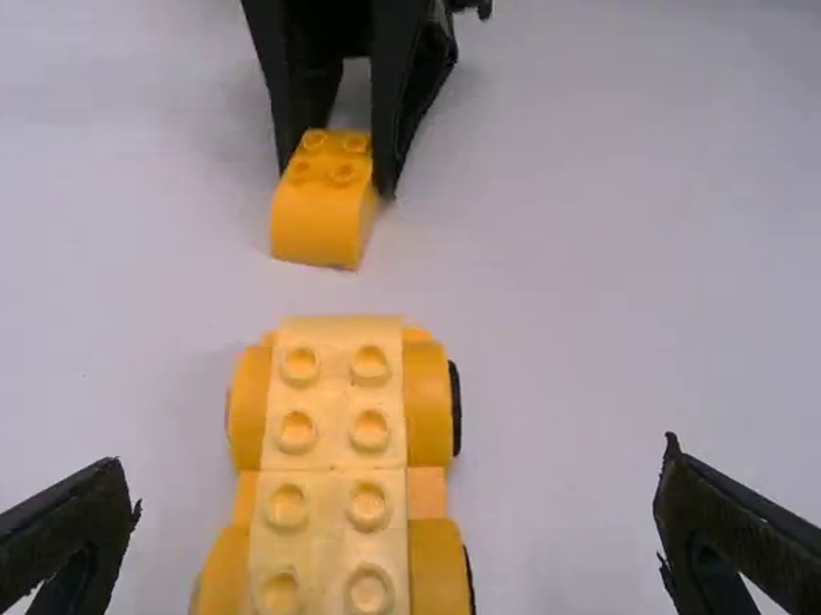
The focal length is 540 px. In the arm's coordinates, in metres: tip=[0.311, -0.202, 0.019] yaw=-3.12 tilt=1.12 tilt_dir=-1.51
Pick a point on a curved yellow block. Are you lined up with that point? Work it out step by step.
Curved yellow block: pixel (325, 207)
Spot straight below the gripper: (400, 516)
Offset right in the picture ≈ -0.026 m
Offset up in the picture ≈ 0.108 m
Picture right, in the arm's axes = (cos(yaw), sin(yaw)) = (cos(-3.12), sin(-3.12)) = (-1.000, -0.022)
Picture up, in the arm's axes = (-sin(yaw), cos(yaw)) = (0.022, -1.000)
Move = offset right · picture right + offset up · picture up = -0.026 · (-1.000, -0.022) + 0.108 · (0.022, -1.000) = (0.028, -0.107) m
New position = tip + move = (0.311, -0.202) + (0.028, -0.107) = (0.339, -0.309) m
Distance to move = √(0.028² + (-0.107)²) = 0.111 m
Lined up (within 0.02 m)? 0.111 ≥ 0.02, so no
